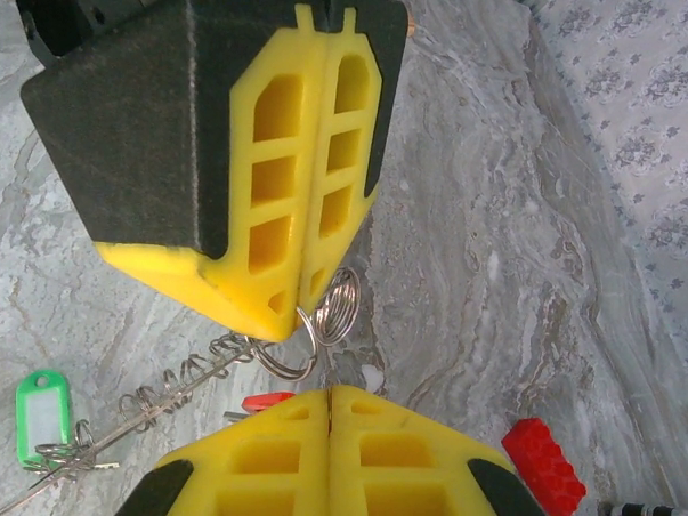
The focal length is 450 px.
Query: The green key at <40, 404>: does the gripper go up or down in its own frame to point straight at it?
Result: down
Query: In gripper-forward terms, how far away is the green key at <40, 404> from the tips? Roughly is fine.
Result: 10cm
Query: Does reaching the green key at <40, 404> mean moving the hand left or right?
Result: left
